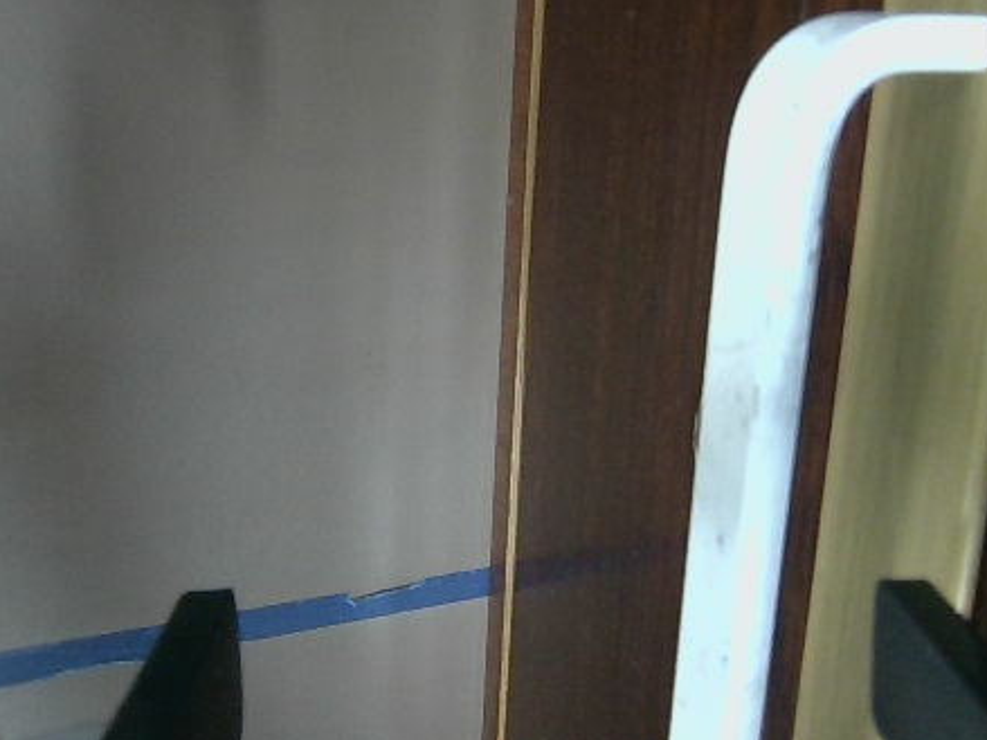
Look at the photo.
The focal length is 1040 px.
L/R offset from the gripper to the brass plate at pixel (934, 367):
Right 0.06 metres
fingers-to-brass plate at pixel (934, 367) vertical offset, tool frame:
Up 0.04 metres
